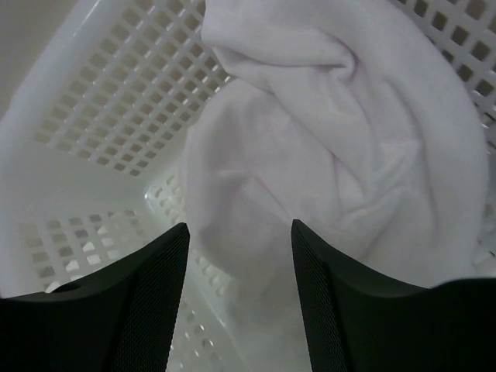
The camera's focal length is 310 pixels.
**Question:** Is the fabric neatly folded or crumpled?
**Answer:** Crumpled

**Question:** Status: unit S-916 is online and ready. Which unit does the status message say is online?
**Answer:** S-916

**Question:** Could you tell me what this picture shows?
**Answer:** Two dark gripper fingers reach toward a crumpled pale cloth lying in a white plastic basket with perforated sides.

**Question:** How far am I from the clothes at <325, 139>, measured at the fingertips? In centimetres, please.
**Answer:** 6.7 cm

